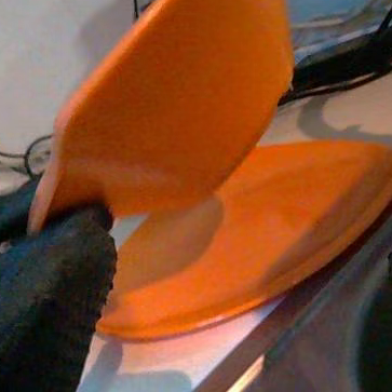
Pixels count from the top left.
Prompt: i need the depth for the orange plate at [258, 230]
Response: About 0.287 metres

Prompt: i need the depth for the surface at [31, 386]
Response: About 0.066 metres

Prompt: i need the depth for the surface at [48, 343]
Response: About 0.069 metres

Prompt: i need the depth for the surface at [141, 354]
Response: About 0.243 metres

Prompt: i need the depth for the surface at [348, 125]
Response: About 0.382 metres

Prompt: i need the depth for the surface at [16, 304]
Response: About 0.067 metres

